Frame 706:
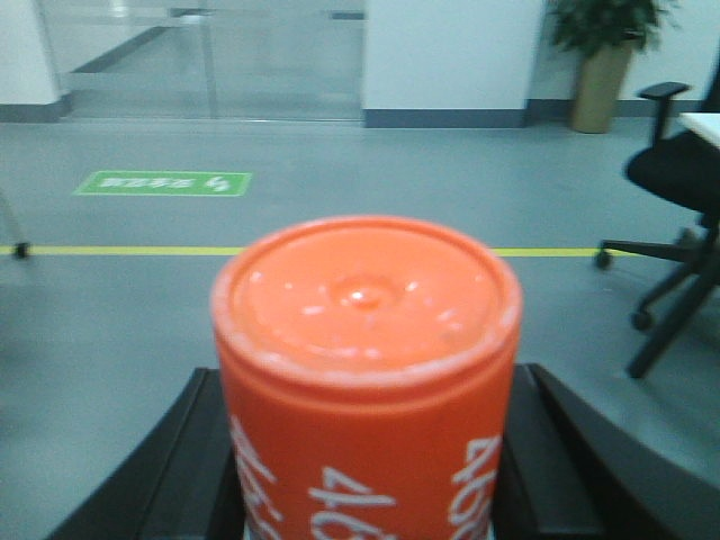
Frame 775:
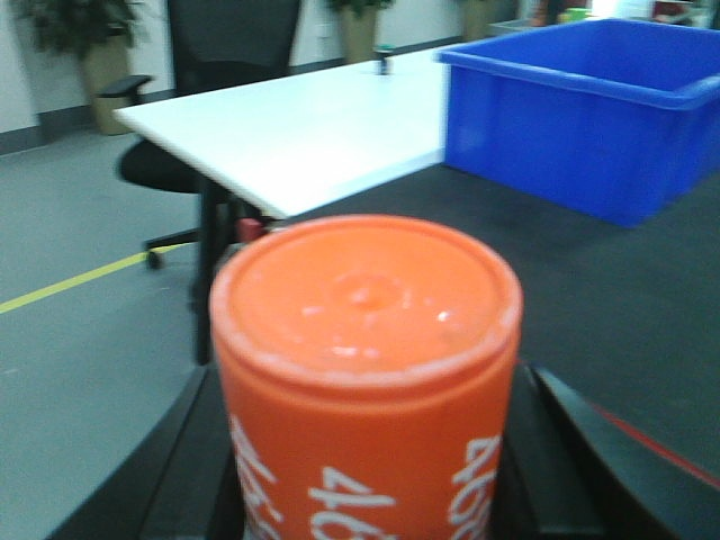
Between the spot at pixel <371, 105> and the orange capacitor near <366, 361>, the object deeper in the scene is the spot at pixel <371, 105>.
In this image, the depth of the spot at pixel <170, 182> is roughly 1.7 metres.
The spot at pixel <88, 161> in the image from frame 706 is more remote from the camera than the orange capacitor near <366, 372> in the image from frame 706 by 2.9 metres.
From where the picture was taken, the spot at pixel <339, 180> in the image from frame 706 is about 2.8 metres away.
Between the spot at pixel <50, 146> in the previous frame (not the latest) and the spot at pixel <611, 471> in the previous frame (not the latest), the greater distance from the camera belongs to the spot at pixel <50, 146> in the previous frame (not the latest).
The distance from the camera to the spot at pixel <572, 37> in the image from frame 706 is 3.2 metres.
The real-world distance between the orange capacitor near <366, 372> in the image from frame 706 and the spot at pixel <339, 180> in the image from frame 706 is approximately 2.7 metres.
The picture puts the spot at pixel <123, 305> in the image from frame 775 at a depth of 1.9 metres.
